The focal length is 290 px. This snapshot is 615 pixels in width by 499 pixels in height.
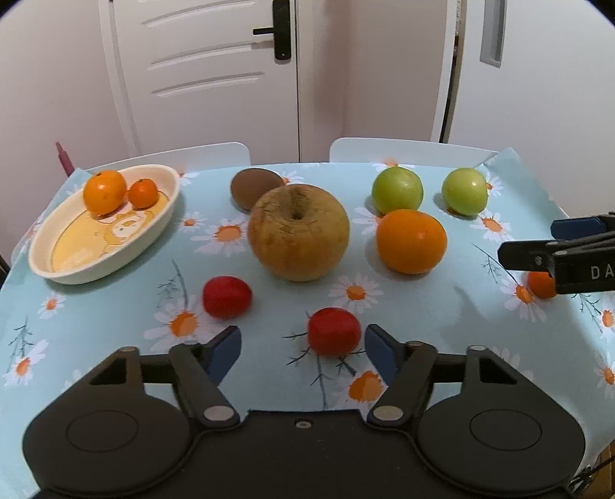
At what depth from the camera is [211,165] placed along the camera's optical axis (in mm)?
350

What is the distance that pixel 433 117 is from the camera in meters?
0.385

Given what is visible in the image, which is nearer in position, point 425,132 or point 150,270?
point 150,270

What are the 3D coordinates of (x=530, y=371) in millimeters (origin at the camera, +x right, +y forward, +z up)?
(169, 154, -78)

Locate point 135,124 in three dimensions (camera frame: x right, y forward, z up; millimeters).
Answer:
(-773, 1024, 651)

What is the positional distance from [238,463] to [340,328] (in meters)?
0.122

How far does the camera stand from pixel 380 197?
266 mm

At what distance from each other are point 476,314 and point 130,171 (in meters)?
0.420

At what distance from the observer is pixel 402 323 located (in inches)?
7.60

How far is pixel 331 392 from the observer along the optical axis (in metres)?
0.160

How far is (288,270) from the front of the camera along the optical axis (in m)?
0.192

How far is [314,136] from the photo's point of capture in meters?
1.169

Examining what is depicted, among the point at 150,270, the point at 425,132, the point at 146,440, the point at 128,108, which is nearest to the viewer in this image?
the point at 146,440

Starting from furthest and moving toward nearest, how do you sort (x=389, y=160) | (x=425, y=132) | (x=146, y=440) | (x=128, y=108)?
(x=128, y=108) → (x=425, y=132) → (x=389, y=160) → (x=146, y=440)

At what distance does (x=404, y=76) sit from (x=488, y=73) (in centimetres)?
18.5

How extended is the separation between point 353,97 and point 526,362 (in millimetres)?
999

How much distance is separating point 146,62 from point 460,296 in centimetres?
133.3

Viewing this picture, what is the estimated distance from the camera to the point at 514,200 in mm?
308

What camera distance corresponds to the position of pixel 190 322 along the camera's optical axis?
0.195m

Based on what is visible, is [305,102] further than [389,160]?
Yes

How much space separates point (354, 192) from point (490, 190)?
207mm

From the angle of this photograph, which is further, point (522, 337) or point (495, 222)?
point (495, 222)

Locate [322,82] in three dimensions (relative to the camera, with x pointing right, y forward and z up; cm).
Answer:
(7.2, 98.7, 74.6)
